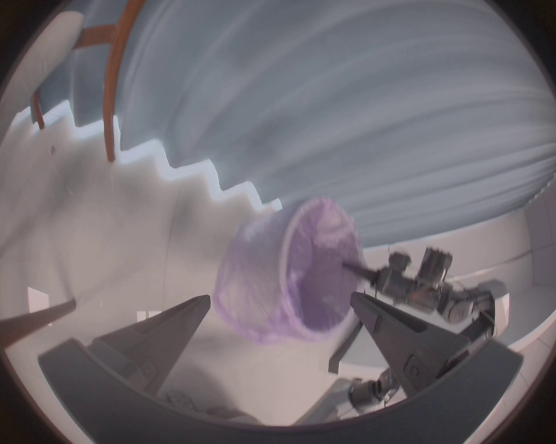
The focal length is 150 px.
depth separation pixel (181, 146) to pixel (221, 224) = 22.3 cm
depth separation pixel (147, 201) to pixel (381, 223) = 60.5 cm
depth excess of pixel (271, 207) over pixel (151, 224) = 43.2 cm
